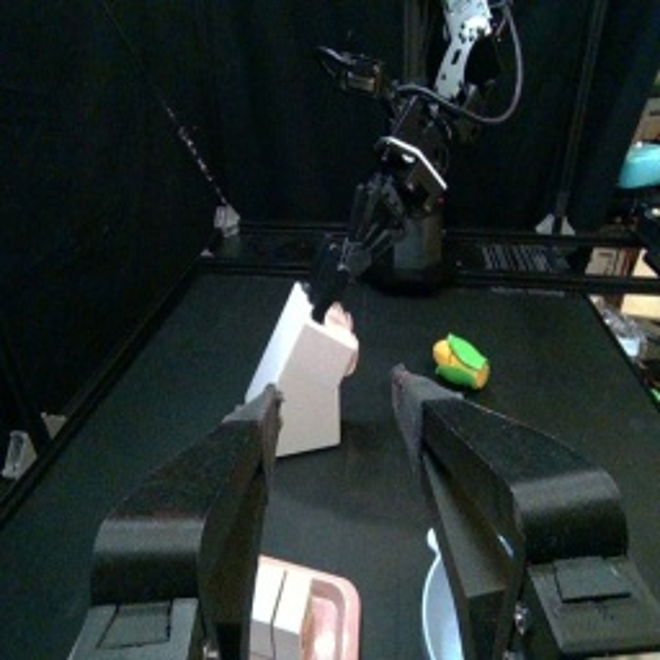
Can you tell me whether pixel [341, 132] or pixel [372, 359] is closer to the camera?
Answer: pixel [372, 359]
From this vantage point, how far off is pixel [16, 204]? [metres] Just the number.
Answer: 0.413
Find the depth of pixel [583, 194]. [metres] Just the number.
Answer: 0.764
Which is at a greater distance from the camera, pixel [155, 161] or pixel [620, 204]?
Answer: pixel [620, 204]
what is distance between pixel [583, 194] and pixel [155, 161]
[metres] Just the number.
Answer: 0.768
